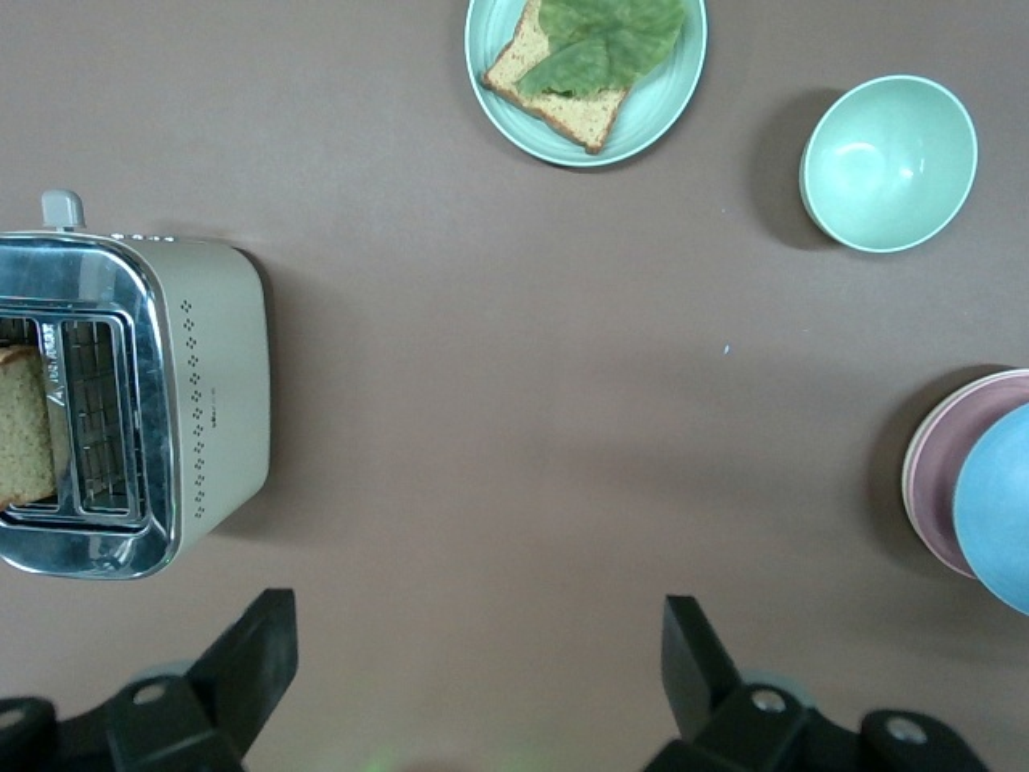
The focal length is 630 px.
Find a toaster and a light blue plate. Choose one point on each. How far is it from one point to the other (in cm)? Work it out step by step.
Toaster: at (148, 325), depth ≈ 41.8 cm
Light blue plate: at (655, 103), depth ≈ 52.4 cm
Offset in the image plane ≈ 41.6 cm
Depth offset = 52.4 - 41.8 = 10.6 cm
Distance = sqrt(offset in the image plane^2 + depth offset^2) = sqrt(41.6^2 + 10.6^2) = 42.9 cm
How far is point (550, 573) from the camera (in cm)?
63.0
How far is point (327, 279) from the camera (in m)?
0.577
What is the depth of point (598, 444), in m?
0.600
